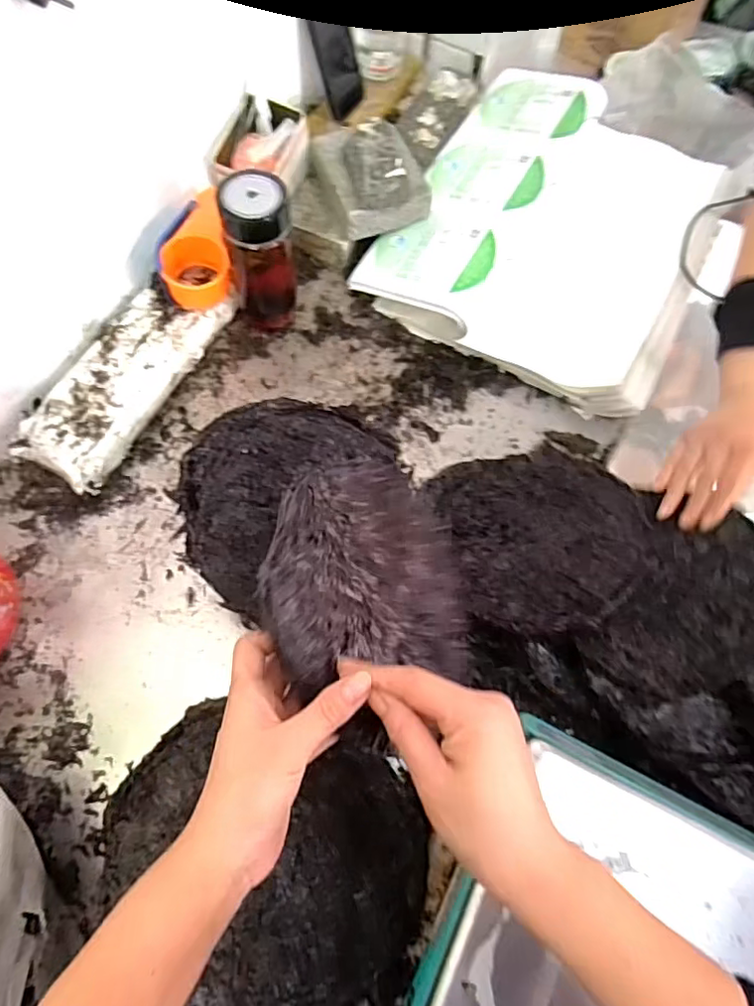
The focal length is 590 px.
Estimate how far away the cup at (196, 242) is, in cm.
71.4
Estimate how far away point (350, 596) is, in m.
0.408
